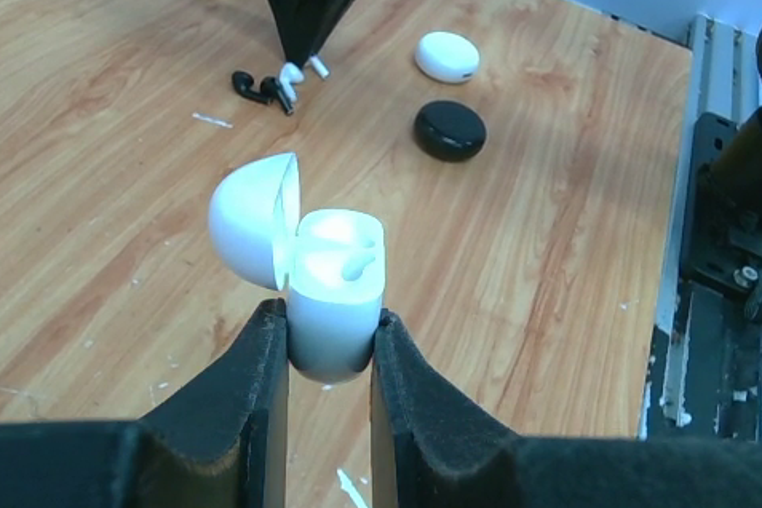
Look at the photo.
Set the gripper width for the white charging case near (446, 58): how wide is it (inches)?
Best guess: 2.0 in.

